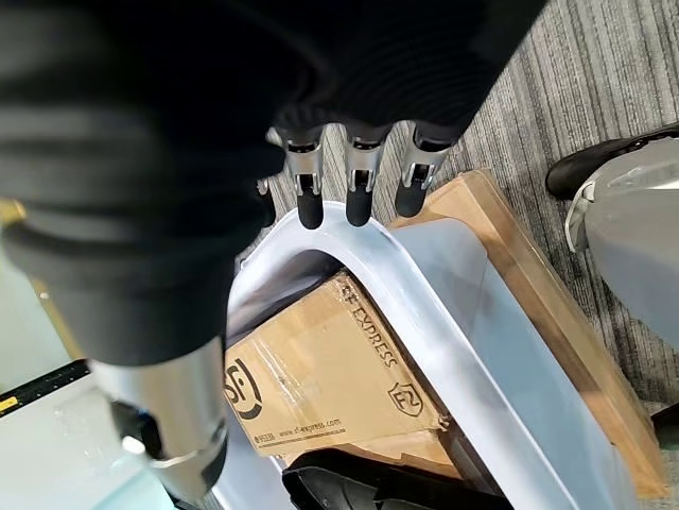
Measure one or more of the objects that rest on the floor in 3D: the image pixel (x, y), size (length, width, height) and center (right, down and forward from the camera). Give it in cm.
1. wooden board: [473, 198], [47.8, 10.5, 18.8], [31.1, 8.3, 50.6] cm

